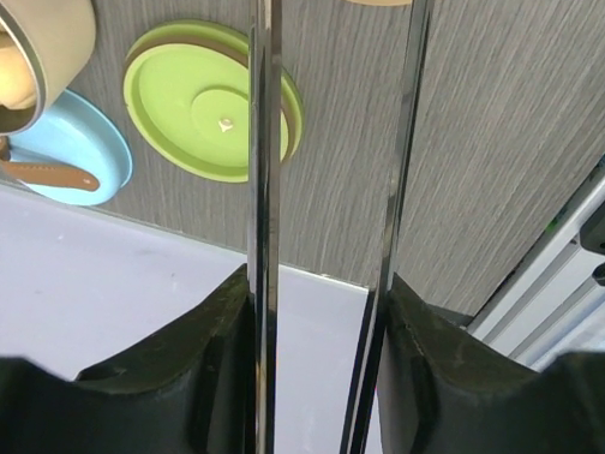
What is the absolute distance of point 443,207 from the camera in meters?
0.34

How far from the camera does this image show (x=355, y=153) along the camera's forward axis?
1.075 feet

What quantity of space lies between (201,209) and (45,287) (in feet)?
0.64

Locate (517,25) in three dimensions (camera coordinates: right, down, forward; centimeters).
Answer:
(10.2, -9.5, 23.7)

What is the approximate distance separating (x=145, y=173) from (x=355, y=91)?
188 mm

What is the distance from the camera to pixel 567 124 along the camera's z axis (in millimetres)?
271

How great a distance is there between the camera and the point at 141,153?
0.38 meters

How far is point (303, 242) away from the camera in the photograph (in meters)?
0.42

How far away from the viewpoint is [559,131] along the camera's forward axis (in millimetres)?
275

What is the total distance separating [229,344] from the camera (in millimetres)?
97

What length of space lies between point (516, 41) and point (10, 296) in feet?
1.55

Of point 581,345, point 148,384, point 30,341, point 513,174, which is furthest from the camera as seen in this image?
point 30,341

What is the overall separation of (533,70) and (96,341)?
415 mm

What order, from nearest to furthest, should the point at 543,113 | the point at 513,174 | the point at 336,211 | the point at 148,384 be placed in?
the point at 148,384, the point at 543,113, the point at 513,174, the point at 336,211

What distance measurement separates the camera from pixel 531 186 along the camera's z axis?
310 mm

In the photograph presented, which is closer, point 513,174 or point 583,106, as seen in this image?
point 583,106

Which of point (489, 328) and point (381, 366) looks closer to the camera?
point (381, 366)

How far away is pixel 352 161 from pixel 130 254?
0.30m

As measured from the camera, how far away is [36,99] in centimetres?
26.7

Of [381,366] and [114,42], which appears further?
[114,42]

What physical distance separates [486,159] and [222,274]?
0.31m

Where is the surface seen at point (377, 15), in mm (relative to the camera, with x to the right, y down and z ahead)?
(37, -105, 252)

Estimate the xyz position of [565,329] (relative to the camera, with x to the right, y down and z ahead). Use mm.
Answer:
(212, 83, 410)
